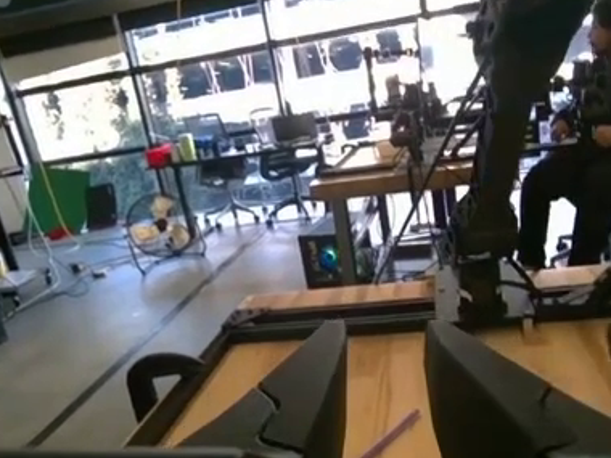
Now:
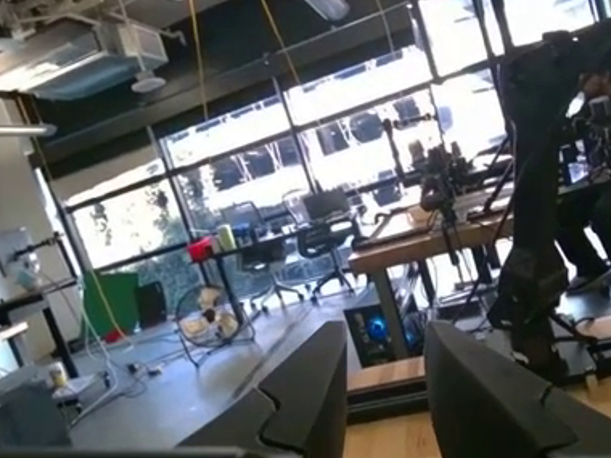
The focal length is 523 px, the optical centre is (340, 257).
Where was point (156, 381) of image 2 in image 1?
[100, 284]
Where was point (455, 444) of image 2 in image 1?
on the gripper
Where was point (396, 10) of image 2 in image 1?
out of view
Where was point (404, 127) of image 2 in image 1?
[384, 60]
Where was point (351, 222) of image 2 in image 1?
[317, 150]
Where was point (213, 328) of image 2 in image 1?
[163, 238]
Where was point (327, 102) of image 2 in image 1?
[308, 20]
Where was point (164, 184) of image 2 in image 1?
[126, 82]
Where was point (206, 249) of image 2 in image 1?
[165, 157]
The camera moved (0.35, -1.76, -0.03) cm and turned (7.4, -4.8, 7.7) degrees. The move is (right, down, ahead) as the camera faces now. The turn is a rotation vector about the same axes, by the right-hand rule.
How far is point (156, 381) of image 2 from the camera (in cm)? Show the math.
Same point in image 1: (100, 284)
Lens distortion: small
Corrected for the turn = (100, 284) rotated by (-7.4, 4.8, -7.7) degrees = (157, 379)
Parallax in y = 379 - 381 = -2 px, too small to triangulate
Estimated depth ~ 444.1 cm
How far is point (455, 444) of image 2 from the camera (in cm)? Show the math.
Same point in image 1: it moves with the camera, so can't triangulate
Estimated depth ~ 8.6 cm
